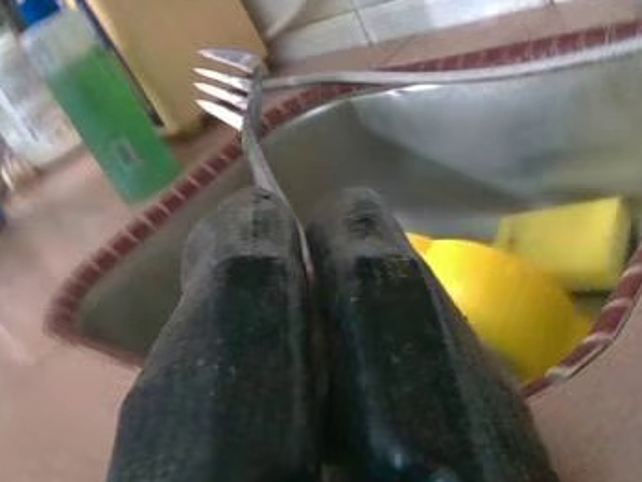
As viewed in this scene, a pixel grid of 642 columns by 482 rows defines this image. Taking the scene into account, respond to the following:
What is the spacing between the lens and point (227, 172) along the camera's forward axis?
642 millimetres

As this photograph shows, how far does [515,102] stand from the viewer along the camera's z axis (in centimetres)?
53.7

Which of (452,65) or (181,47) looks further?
(181,47)

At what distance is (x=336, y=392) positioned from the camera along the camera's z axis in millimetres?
67

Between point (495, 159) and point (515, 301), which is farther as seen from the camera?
point (495, 159)

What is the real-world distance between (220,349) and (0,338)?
0.52 m

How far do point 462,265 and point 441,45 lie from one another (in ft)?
0.79

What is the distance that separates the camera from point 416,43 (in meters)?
0.65

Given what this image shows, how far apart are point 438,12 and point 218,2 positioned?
0.730 feet

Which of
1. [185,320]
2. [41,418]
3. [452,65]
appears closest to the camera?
[185,320]

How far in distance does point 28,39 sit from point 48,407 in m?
0.32

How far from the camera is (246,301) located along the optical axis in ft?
0.22

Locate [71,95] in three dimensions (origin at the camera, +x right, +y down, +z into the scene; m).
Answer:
(-0.208, -0.121, 0.593)

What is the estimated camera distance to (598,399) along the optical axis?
0.25m

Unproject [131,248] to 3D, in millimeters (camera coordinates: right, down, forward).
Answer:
(-152, 6, 586)

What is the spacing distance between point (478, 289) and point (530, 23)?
0.24 m

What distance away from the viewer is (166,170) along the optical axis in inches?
25.07

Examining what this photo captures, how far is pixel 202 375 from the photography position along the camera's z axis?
61 mm

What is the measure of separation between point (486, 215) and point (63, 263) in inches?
13.72

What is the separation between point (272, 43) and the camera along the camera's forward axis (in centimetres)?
78.0

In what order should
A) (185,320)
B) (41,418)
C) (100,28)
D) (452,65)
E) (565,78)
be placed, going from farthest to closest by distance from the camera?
(100,28) > (452,65) > (565,78) > (41,418) > (185,320)

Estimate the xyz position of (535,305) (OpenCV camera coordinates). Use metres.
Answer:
(0.120, 0.036, 0.439)

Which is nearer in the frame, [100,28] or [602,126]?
[602,126]
